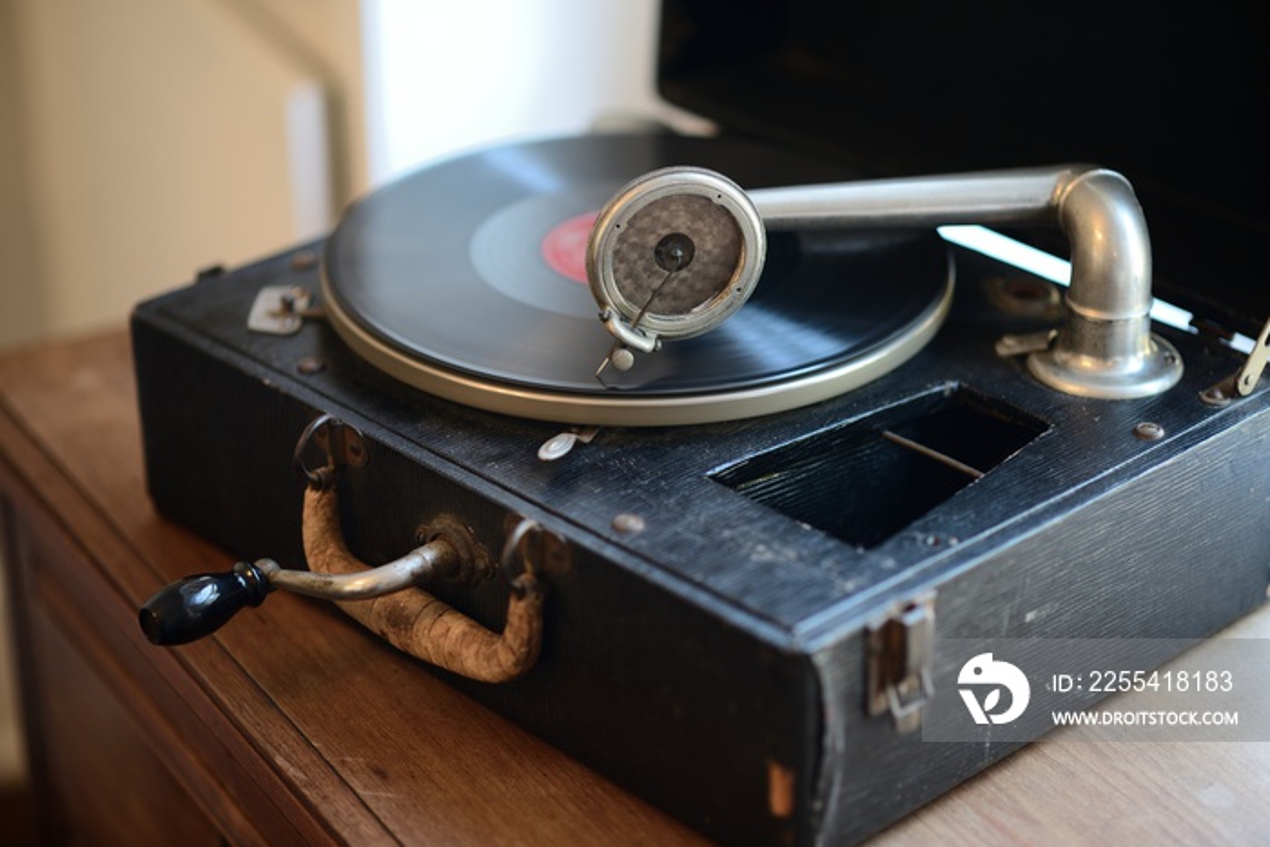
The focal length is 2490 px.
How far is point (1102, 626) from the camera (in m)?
0.891
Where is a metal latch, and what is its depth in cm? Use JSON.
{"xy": [902, 662], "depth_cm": 80.8}
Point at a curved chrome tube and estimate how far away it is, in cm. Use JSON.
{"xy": [1027, 198], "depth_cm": 93.4}
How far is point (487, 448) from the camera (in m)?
0.887
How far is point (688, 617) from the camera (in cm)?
80.3
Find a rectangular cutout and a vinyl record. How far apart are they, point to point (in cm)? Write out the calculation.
Rectangular cutout: pixel (886, 463), depth ≈ 91.4 cm
Vinyl record: pixel (536, 309), depth ≈ 95.2 cm
Offset in the image plane ≈ 14.3 cm
Depth offset = 95.2 - 91.4 = 3.8 cm
Distance = sqrt(offset in the image plane^2 + depth offset^2) = sqrt(14.3^2 + 3.8^2) = 14.8 cm
